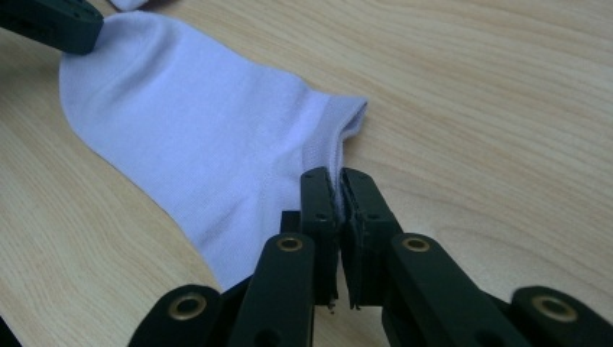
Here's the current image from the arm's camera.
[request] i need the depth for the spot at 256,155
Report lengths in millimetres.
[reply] 120 millimeters
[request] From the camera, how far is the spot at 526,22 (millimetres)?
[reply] 151 millimeters
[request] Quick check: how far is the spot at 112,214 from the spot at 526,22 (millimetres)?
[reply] 214 millimeters
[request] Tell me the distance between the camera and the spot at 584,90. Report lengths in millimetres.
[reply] 134 millimeters
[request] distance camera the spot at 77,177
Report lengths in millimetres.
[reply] 148 millimeters
